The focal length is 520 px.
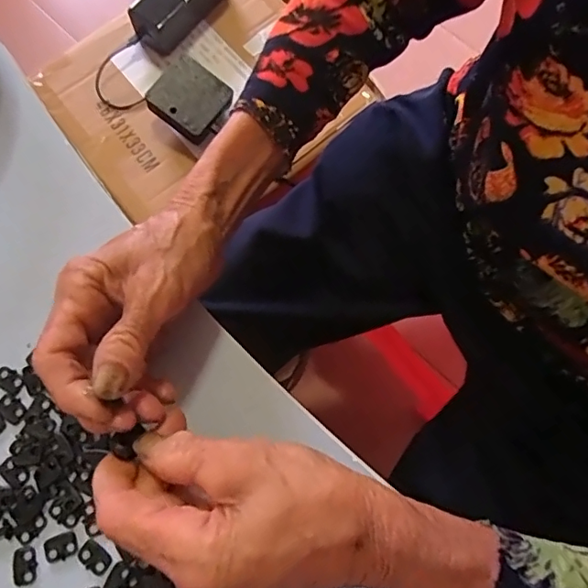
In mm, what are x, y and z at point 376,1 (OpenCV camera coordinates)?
(55, -195, 326)

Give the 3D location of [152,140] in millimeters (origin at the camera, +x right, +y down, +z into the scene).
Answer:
(-172, -188, 599)

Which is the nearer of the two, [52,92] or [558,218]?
[558,218]

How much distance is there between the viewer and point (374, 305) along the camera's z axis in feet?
1.588

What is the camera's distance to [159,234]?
261 mm

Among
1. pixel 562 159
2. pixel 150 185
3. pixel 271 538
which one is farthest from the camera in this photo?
pixel 150 185

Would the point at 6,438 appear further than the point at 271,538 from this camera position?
Yes

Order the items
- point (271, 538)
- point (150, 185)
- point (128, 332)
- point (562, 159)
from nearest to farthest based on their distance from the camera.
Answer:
point (271, 538) < point (128, 332) < point (562, 159) < point (150, 185)

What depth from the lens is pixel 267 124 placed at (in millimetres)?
312

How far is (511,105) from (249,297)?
24.7cm

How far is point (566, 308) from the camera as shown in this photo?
14.72 inches

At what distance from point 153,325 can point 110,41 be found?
20.78 inches

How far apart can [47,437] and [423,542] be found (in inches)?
8.34

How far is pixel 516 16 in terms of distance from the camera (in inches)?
10.69

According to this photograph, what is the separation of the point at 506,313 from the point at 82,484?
0.342 m

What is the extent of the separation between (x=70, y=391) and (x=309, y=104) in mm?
224

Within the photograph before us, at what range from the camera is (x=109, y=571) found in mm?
296

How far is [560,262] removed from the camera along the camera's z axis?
333 millimetres

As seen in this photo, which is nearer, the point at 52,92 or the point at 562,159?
the point at 562,159

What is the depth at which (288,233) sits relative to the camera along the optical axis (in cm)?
44.4

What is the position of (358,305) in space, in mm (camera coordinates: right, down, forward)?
(57, 8, 479)

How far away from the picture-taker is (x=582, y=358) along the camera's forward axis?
418mm
